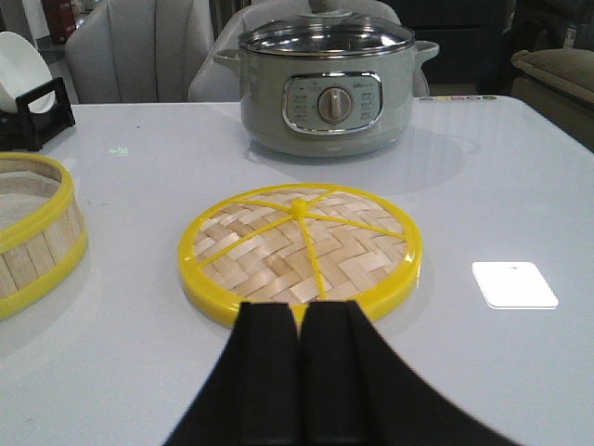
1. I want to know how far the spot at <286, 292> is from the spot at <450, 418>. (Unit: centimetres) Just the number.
28.2
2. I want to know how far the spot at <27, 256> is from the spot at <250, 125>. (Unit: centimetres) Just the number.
33.5
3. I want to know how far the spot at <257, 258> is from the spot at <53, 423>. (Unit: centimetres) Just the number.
17.6
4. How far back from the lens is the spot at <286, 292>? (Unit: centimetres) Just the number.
34.9
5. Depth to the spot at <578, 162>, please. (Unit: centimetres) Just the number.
59.4
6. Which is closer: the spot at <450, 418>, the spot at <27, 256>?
spot at <450, 418>
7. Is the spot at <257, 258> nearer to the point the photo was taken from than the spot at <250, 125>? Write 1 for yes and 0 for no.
1
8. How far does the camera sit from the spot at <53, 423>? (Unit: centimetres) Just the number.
28.4
